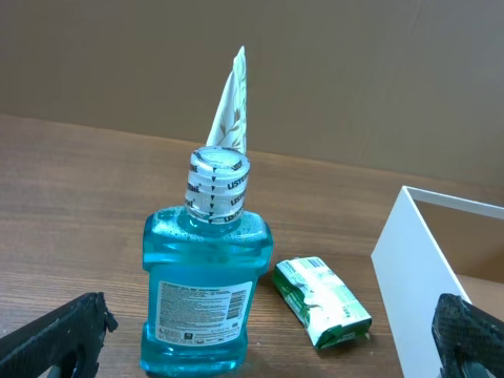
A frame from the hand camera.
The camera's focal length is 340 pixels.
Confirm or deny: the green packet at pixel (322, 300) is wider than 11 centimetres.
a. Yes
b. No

b.

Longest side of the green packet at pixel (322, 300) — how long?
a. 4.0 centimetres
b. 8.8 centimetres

b.

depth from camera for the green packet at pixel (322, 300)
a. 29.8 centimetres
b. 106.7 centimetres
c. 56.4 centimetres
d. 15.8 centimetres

a.

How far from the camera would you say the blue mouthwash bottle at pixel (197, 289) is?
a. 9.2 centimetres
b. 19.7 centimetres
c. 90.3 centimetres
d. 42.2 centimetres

b.

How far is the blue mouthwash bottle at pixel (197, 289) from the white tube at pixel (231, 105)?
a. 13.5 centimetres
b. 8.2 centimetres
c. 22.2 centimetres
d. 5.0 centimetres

a.

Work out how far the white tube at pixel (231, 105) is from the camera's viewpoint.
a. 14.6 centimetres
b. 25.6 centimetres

b.

